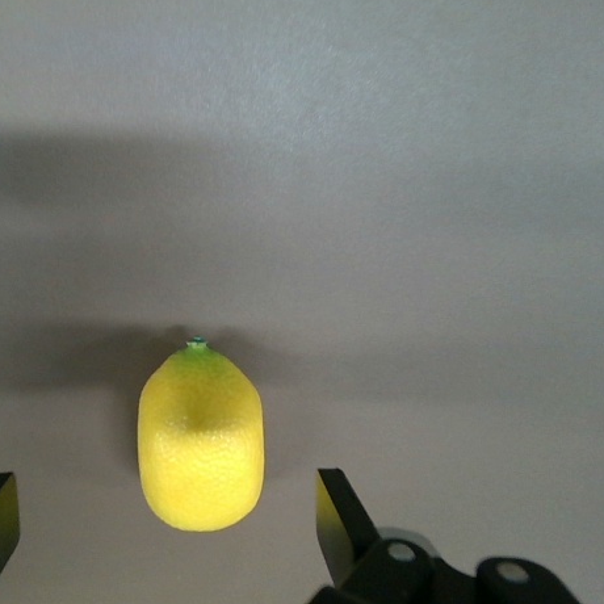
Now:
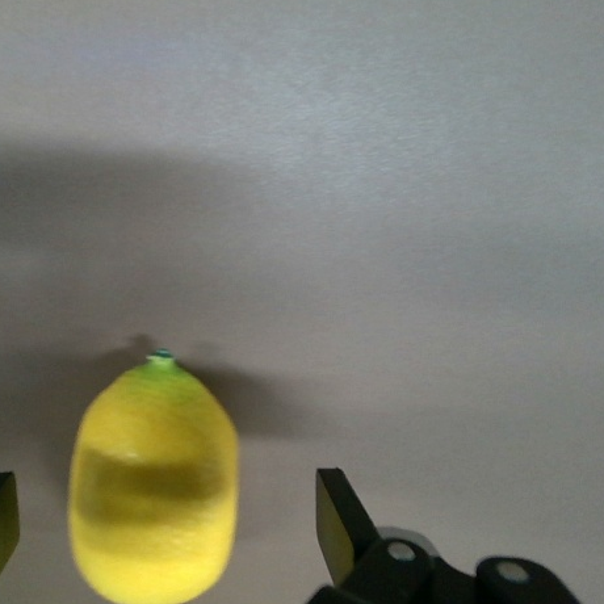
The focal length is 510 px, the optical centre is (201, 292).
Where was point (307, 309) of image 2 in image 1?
[308, 295]
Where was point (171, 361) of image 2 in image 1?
[204, 345]
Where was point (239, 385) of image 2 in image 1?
[259, 359]
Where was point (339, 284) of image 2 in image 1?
[331, 273]
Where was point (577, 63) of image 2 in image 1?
[505, 85]
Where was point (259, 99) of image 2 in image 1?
[256, 136]
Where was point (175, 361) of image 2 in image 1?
[207, 345]
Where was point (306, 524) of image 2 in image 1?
[321, 464]
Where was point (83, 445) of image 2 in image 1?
[146, 413]
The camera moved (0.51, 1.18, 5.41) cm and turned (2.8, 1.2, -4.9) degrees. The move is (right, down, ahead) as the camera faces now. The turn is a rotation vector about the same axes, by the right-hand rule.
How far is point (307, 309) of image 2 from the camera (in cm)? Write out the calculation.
Same point in image 1: (308, 295)
Lens distortion: small
With the camera's turn undone = (308, 295) rotated by (-2.8, -1.2, 4.9) degrees = (295, 329)
Disparity in y = 329 − 309 = 20 px
Pixels from centre = 329 − 292 = 37 px
Depth = (focal length × move down − pixels from centre × move ahead) / disparity = (510 × 1.18 − 37 × 5.41) / 20 = (601.8 − 200.17) / 20 = 401.63 / 20 = 20.1 cm
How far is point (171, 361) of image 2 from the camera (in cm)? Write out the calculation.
Same point in image 1: (204, 345)
Lens distortion: small
With the camera's turn undone = (204, 345) rotated by (-2.8, -1.2, 4.9) degrees = (188, 370)
Disparity in x = 188 − 171 = 17 px
Pixels from centre = 188 − 201 = -13 px
Depth = (focal length × move right − pixels from centre × move ahead) / disparity = (510 × 0.51 − (-13) × 5.41) / 17 = (260.1 − (-70.33)) / 17 = 330.43 / 17 = 19.4 cm
